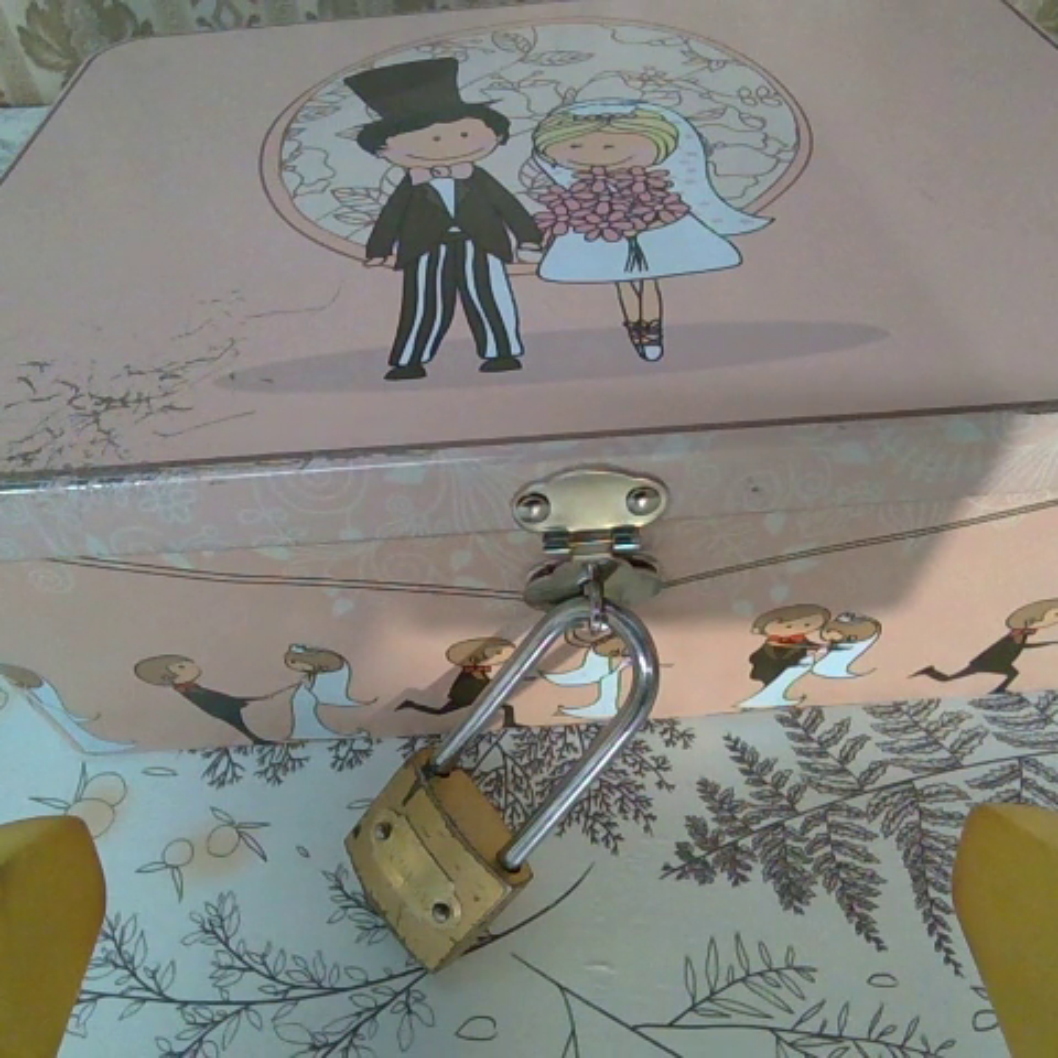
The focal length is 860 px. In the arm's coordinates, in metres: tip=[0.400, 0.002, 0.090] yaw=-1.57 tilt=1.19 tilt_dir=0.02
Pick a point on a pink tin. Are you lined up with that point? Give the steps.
Pink tin: pixel (847, 274)
Going straight down, the gripper lands at: (553, 1028)
Gap right in the image ≈ 0.057 m
Gap up in the image ≈ 0.091 m
Image right, in the arm's axes = (cos(yaw), sin(yaw)) = (cos(-1.57), sin(-1.57)) = (0.001, -1.000)
Image up, in the arm's axes = (-sin(yaw), cos(yaw)) = (1.000, 0.001)
Move = gap right × image right + gap up × image up = 0.057 × (0.001, -1.000) + 0.091 × (1.000, 0.001) = (0.091, -0.057) m
Goal = tip + move = (0.400, 0.002) + (0.091, -0.057) = (0.491, -0.055) m
Distance to move = √(0.091² + (-0.057)²) = 0.107 m
Lined up (within 0.02 m)? 0.107 ≥ 0.02, so no
